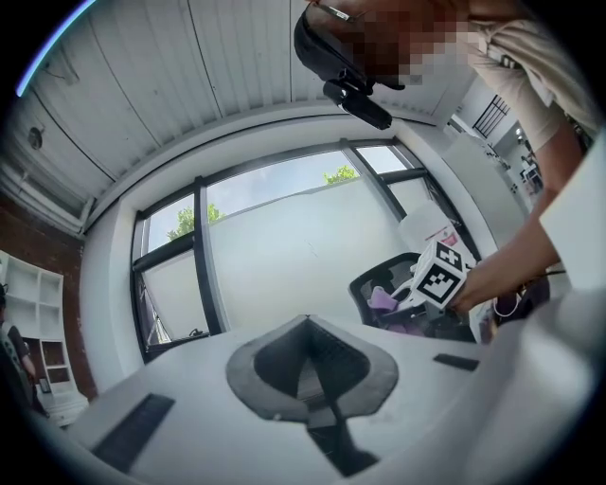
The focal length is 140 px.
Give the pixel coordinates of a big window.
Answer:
(275, 219)

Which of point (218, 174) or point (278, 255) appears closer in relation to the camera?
point (278, 255)

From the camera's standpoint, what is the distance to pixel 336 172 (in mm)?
1365

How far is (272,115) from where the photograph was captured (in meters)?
1.04

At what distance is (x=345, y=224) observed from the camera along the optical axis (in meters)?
1.18

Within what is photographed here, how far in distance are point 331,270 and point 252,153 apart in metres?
1.34

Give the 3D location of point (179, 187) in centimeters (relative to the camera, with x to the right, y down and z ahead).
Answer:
(-132.8, -60.3, 118.0)

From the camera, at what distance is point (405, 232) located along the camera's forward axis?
687 mm

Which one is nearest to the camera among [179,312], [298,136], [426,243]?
[426,243]

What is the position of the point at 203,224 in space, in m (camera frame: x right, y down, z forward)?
(-0.862, -0.166, 1.069)

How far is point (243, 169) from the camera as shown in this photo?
131.7 cm

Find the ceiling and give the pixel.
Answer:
(143, 86)

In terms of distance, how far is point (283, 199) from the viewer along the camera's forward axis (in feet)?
4.03

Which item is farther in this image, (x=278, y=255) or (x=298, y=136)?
(x=298, y=136)

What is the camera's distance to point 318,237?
113.8cm

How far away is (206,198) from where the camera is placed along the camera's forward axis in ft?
4.06

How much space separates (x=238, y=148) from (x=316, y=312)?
1587 millimetres

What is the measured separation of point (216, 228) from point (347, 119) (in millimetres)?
1717

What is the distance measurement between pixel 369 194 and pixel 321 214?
21.57 inches
